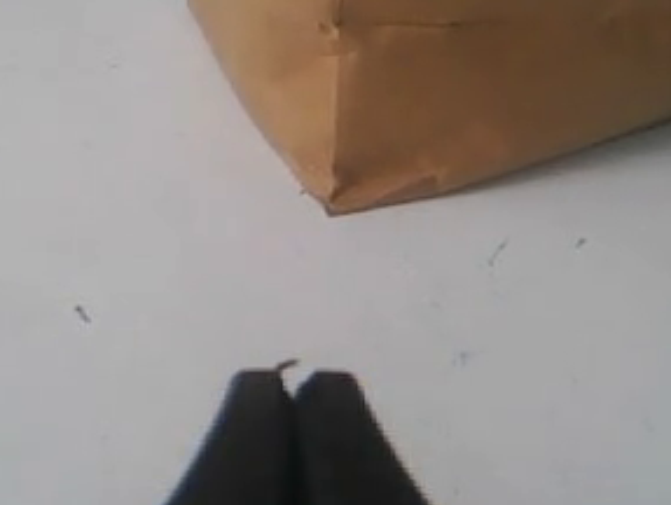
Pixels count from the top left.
Which one's nearer, the spot at (326, 459) or the spot at (588, 202)?

The spot at (326, 459)

Camera distance of the spot at (340, 209)?

37.9cm

Is the spot at (160, 10) at less than 100cm from the camera? Write 1 for yes and 0 for no.

1

How far away does the spot at (429, 132) sit from the point where this was shot?

36.7cm

Does the gap between the lens and the spot at (450, 281) exceed 20cm? Write 1 for yes and 0 for no.

1

Tell me how far into the scene the spot at (559, 335) sits, measured from the camera.

34.7cm

